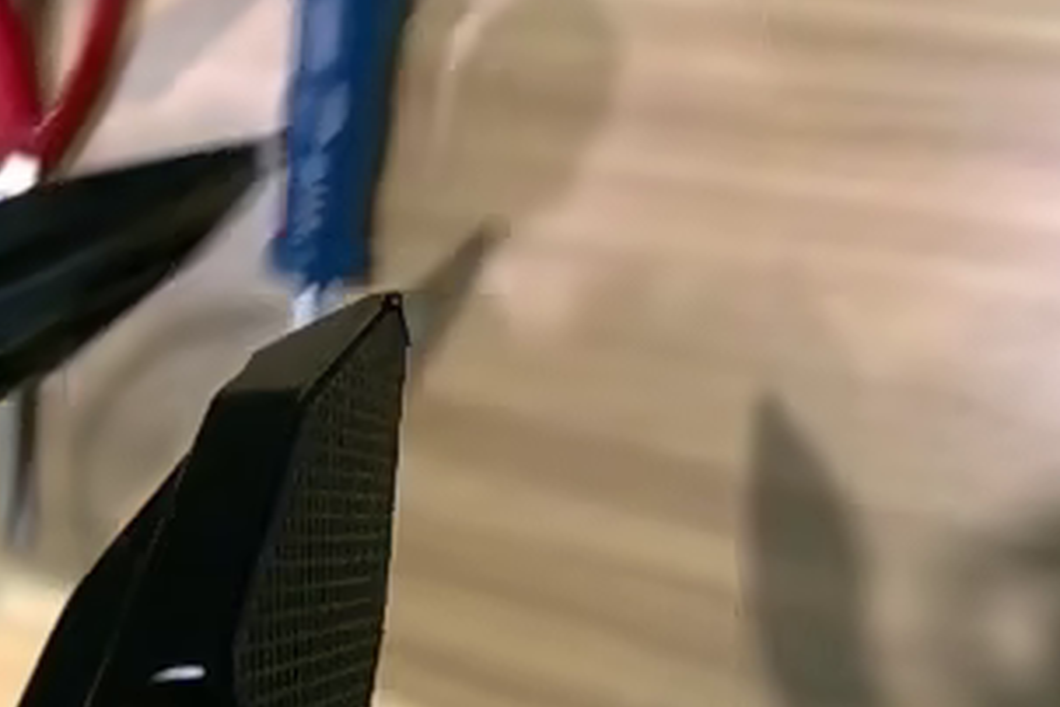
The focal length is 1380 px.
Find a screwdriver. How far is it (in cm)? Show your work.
Position in the image: (344, 47)
Edges: (290, 73), (398, 81)
Apparent span = sqrt((398 - 290)**2 + (81 - 73)**2) = 108 px
Actual span ~ 2.0 cm
Distance = focal length * actual span / apparent span = 1380 * 2.0 / 108 = 25.6 cm
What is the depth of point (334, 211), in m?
0.26
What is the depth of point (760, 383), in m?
0.24
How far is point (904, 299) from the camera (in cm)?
23.0
